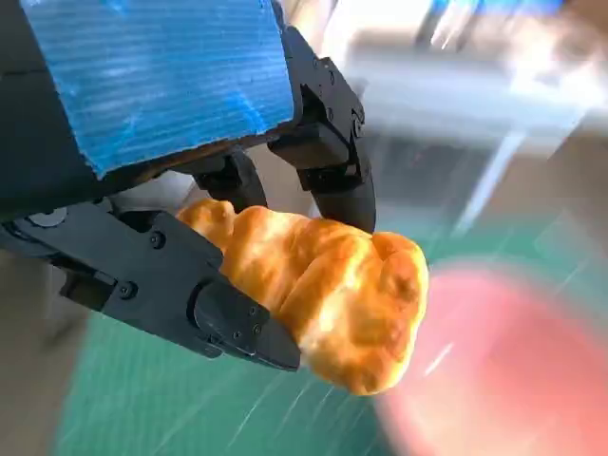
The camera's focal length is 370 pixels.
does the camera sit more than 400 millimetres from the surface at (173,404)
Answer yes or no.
no
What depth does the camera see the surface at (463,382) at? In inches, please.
13 inches
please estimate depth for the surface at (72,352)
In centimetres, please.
34 centimetres
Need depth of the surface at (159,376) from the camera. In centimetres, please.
34 centimetres
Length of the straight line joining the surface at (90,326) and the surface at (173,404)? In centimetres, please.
12 centimetres
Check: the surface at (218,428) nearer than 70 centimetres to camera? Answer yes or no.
yes
